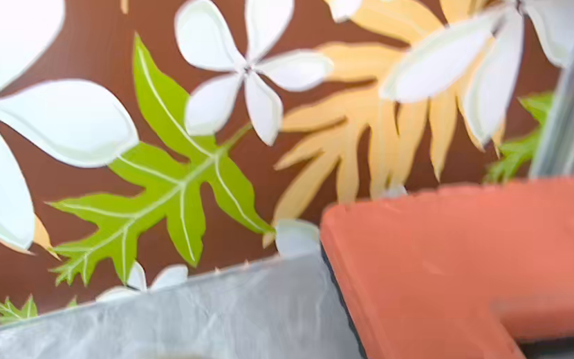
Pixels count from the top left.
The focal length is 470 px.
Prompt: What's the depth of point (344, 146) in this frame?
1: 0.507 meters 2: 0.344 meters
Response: 1: 0.507 meters

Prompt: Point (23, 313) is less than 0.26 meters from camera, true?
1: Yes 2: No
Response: 2: No

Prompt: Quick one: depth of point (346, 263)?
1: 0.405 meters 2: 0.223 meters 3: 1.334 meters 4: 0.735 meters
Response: 1: 0.405 meters

